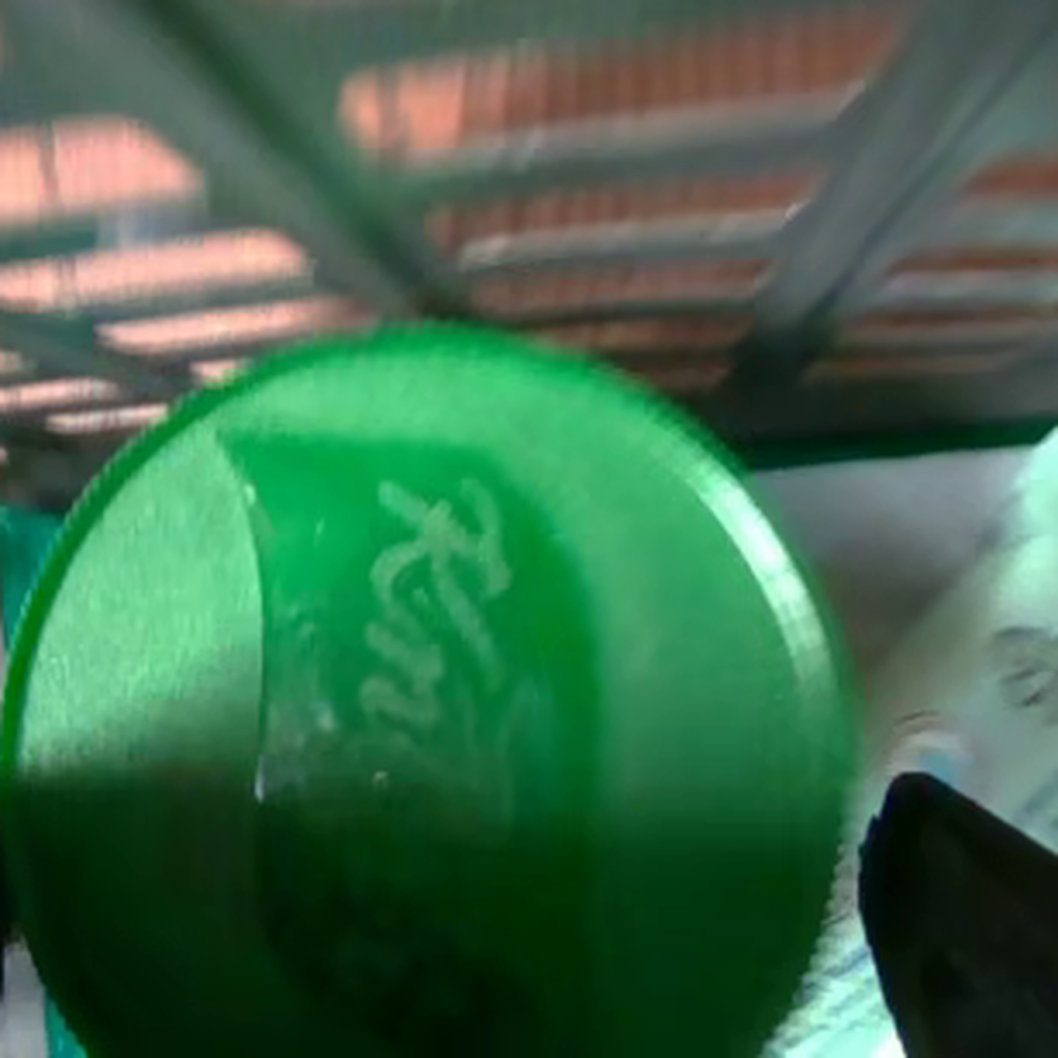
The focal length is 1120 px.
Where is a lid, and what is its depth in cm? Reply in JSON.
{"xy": [429, 742], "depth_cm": 8.2}
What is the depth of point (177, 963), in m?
0.084
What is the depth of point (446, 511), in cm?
8.2
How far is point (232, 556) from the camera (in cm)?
8.4
